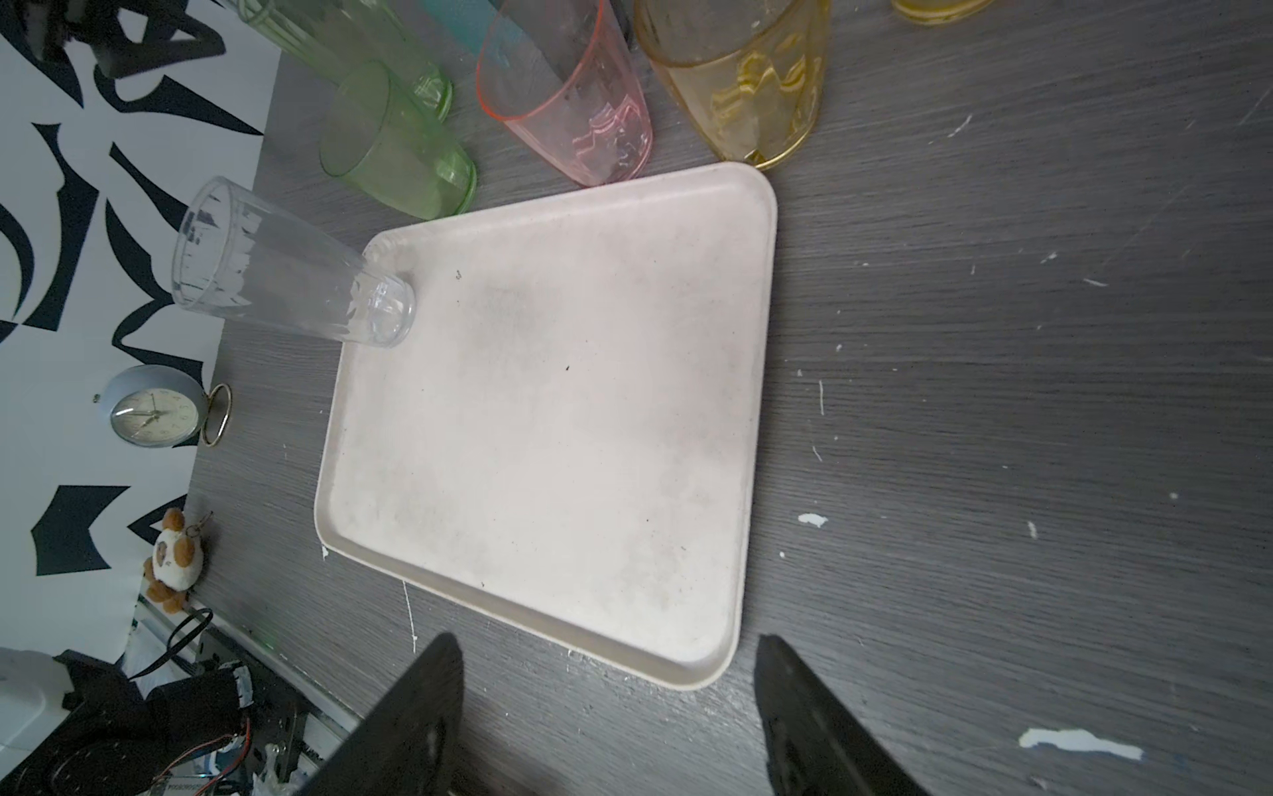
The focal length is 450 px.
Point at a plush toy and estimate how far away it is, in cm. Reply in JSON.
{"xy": [174, 565], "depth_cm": 47.6}
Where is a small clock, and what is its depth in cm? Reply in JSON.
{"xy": [152, 399], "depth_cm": 48.5}
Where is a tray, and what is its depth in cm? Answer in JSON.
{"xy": [537, 471], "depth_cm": 30.0}
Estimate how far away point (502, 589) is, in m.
0.301
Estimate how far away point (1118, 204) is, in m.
0.182
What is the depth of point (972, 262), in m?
0.204
